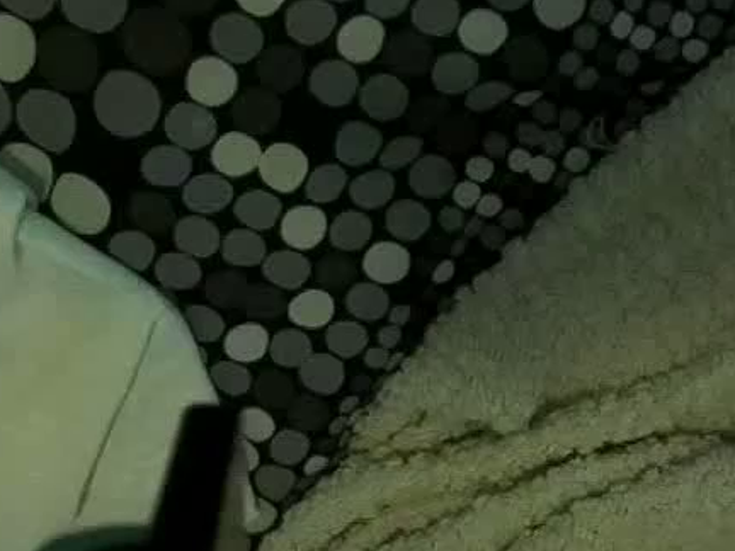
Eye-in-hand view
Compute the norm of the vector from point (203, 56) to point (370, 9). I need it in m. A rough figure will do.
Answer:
~0.08 meters
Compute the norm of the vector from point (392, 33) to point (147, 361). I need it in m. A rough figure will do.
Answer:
~0.19 meters
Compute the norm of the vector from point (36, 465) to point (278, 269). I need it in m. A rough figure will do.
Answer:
~0.15 meters
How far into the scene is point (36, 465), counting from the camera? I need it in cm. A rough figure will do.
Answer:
~59 centimeters
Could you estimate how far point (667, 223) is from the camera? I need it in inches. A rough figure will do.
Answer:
~24 inches
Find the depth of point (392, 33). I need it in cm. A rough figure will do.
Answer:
~56 centimeters
